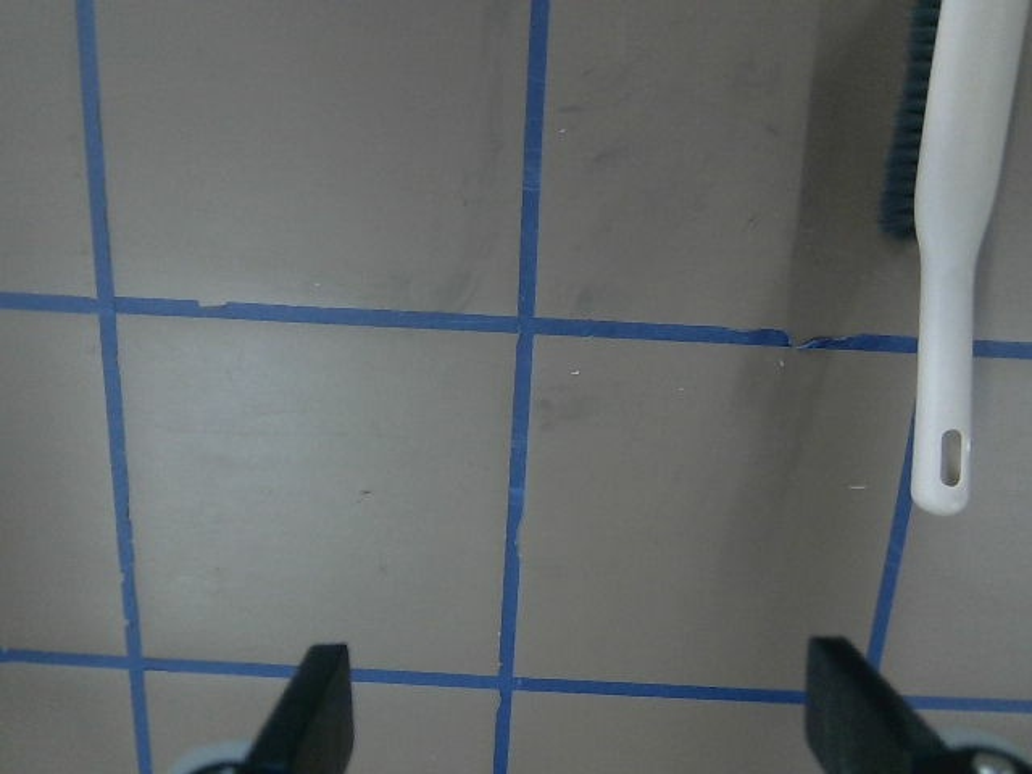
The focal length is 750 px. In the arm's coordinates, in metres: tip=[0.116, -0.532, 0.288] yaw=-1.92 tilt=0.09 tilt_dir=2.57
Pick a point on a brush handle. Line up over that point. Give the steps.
Brush handle: pixel (979, 36)
Where the gripper would land: (550, 396)
Error right in the image ≈ 0.200 m
Error up in the image ≈ 0.182 m
Image right, in the arm's axes = (cos(yaw), sin(yaw)) = (cos(-1.92), sin(-1.92)) = (-0.342, -0.940)
Image up, in the arm's axes = (-sin(yaw), cos(yaw)) = (0.940, -0.342)
Move = error right × image right + error up × image up = 0.200 × (-0.342, -0.940) + 0.182 × (0.940, -0.342) = (0.103, -0.250) m
Target = tip + move = (0.116, -0.532) + (0.103, -0.250) = (0.219, -0.782) m
Length of the move = √(0.103² + (-0.250)²) = 0.270 m
Lined up to begin with (within 0.02 m)? 0.270 ≥ 0.02, so no
